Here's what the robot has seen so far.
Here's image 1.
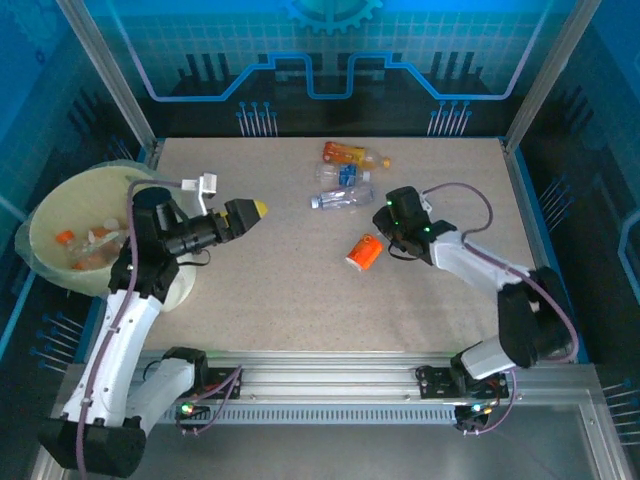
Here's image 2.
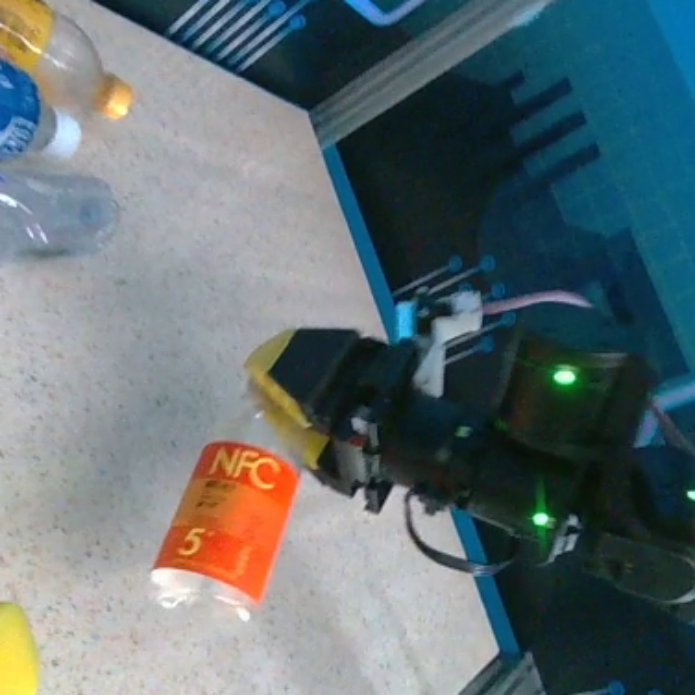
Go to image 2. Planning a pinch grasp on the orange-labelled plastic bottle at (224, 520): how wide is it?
5.6 centimeters
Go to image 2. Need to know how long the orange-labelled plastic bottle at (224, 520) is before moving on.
10.4 centimeters
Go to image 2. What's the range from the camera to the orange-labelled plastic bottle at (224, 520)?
37.0 centimeters
